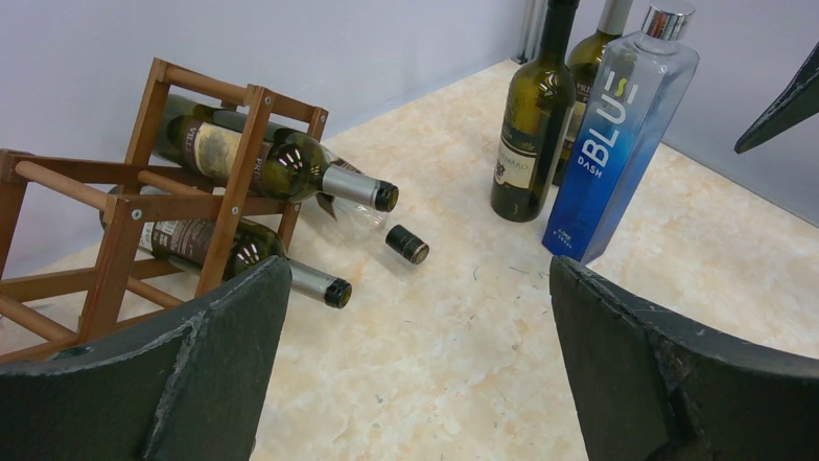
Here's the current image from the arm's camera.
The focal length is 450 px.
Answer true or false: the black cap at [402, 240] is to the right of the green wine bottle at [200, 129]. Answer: true
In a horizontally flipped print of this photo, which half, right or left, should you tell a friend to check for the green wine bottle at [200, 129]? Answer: right
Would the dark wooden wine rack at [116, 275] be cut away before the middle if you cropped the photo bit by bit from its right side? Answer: no
